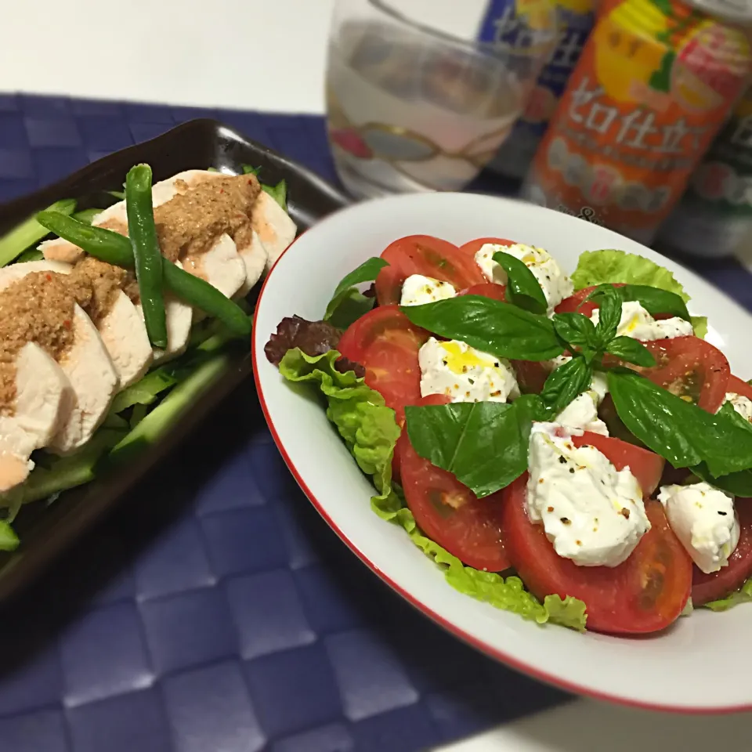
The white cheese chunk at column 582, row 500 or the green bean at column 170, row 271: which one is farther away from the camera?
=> the green bean
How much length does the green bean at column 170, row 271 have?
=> 8.9 centimeters
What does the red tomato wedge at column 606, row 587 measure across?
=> 5.9 centimeters
